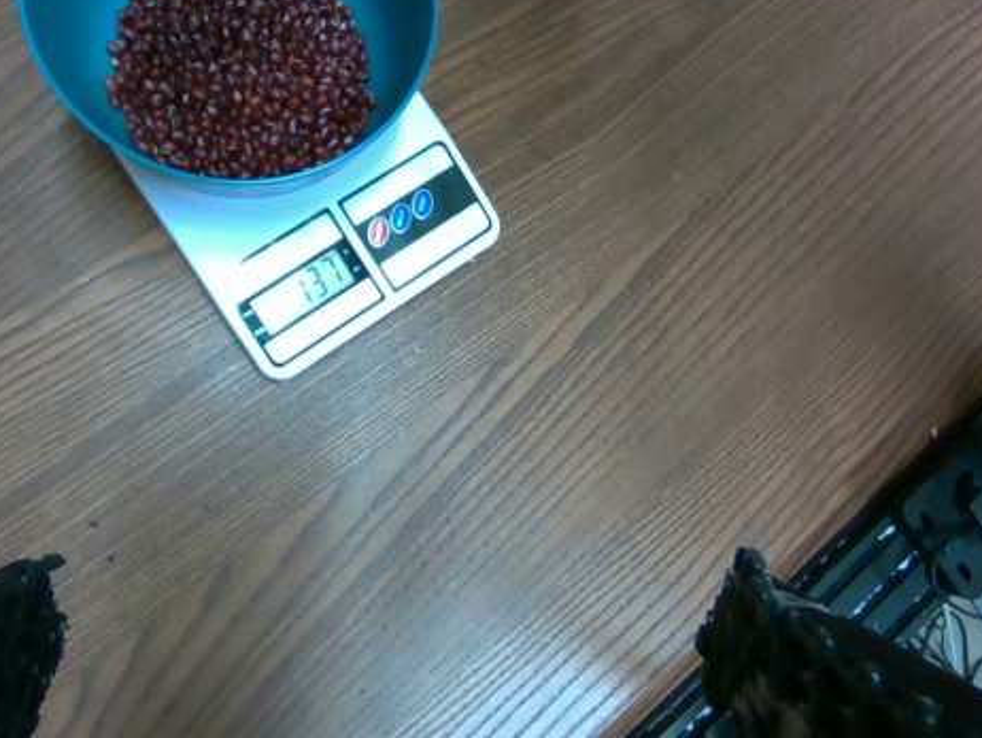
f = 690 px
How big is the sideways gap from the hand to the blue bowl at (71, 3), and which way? Left by 14.1 cm.
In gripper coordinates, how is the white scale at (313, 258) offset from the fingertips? Left by 4.3 cm; down by 3.9 cm; forward by 27.2 cm.
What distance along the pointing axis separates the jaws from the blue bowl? About 26.3 cm.
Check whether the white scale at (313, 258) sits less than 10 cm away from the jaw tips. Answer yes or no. No.
